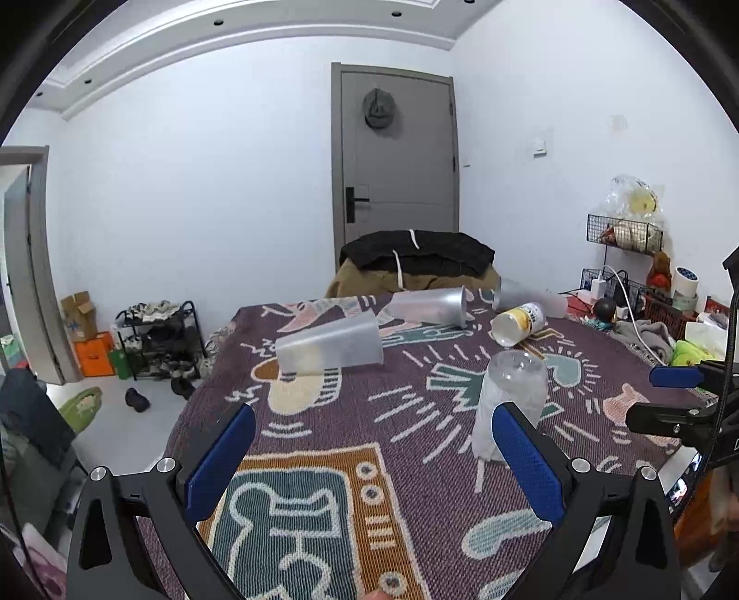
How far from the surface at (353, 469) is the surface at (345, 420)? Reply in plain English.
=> Roughly 0.077 metres in a straight line.
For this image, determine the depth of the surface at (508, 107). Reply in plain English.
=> I'd estimate 1.075 metres.
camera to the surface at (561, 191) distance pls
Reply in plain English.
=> 0.936 metres, roughly.
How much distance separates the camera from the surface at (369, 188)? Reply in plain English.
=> 1.693 metres.
